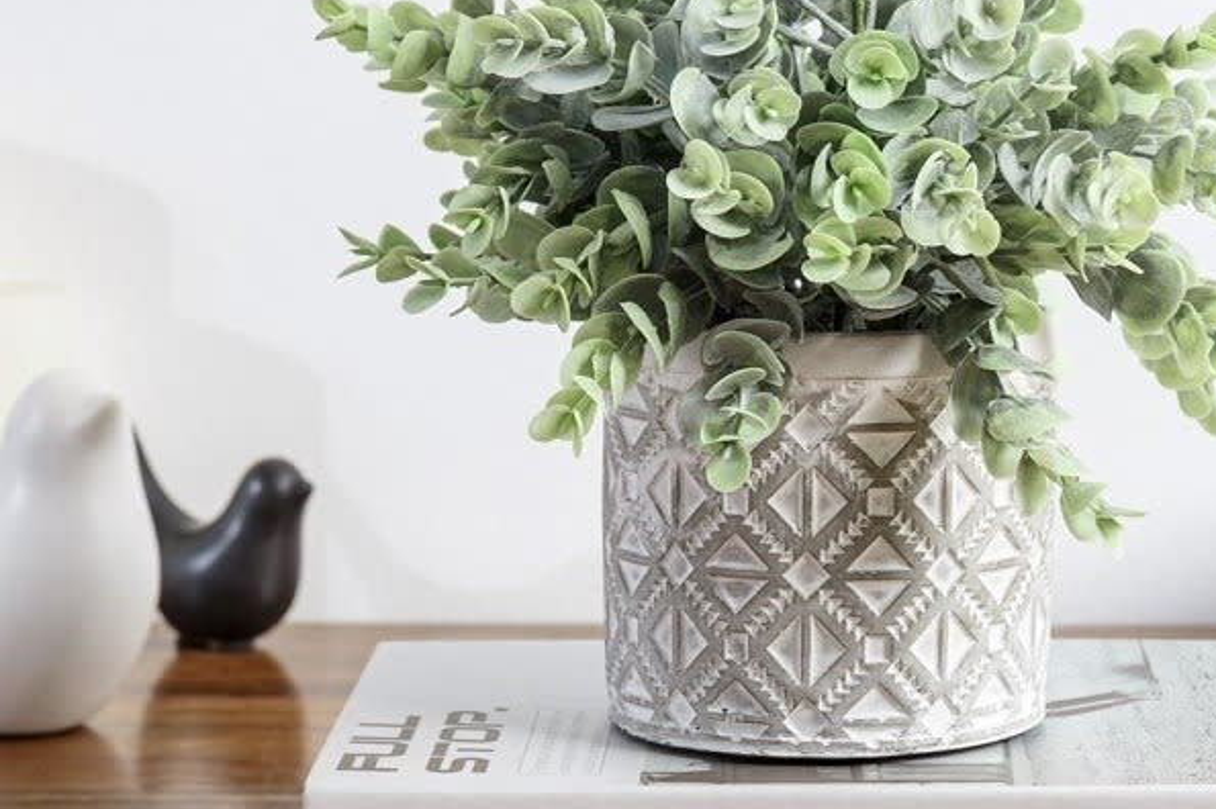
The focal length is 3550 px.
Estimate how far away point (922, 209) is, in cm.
78.1
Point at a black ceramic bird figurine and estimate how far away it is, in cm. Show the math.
Position in the image: (229, 556)
Opposite edges: (191, 646), (272, 458)
Size in the image = sqrt((272 - 191)^2 + (646 - 458)^2) = 205 px
Physical size: about 6.6 cm
Depth = focal length * physical size / size in the image = 3550 * 6.6 / 205 = 114.3 cm
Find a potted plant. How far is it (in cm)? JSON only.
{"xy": [822, 242], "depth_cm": 77.2}
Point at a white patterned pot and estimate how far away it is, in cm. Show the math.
Position in the image: (820, 570)
Opposite edges: (603, 538), (1049, 599)
Size in the image = sqrt((1049 - 603)^2 + (599 - 538)^2) = 450 px
Physical size: about 10.5 cm
Depth = focal length * physical size / size in the image = 3550 * 10.5 / 450 = 82.8 cm
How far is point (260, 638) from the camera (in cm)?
118.0
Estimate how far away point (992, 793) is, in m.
0.80
